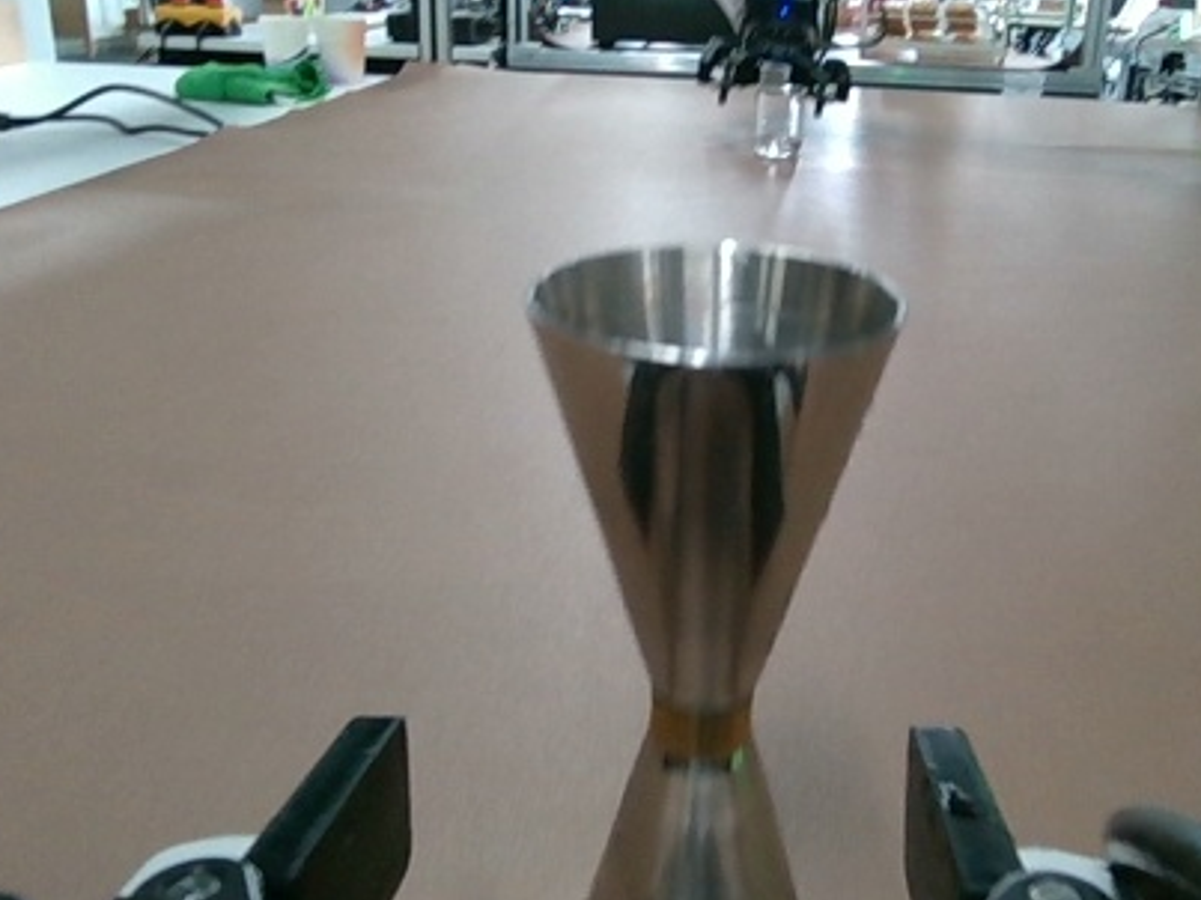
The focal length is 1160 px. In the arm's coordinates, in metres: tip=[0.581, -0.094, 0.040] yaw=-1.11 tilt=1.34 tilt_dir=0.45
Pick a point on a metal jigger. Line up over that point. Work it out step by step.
Metal jigger: at (713, 371)
Going straight down, the gripper lands at: (655, 807)
Error right in the picture: about 0.008 m
Error up in the picture: about -0.021 m (as if seen from straight overhead; perspective puts the point's pixel above the landing spot)
Picture right, in the arm's axes = (cos(yaw), sin(yaw)) = (cos(-1.11), sin(-1.11)) = (0.445, -0.896)
Picture up, in the arm's axes = (-sin(yaw), cos(yaw)) = (0.896, 0.445)
Move = error right * picture right + error up * picture up = 0.008 * (0.445, -0.896) + (-0.021) * (0.896, 0.445) = (-0.015, -0.017) m
Goal = tip + move = (0.581, -0.094) + (-0.015, -0.017) = (0.566, -0.111) m
Distance to move = sqrt((-0.015)^2 + (-0.017)^2) = 0.023 m
Lined up to begin with (within 0.02 m)? 0.023 >= 0.02, so no
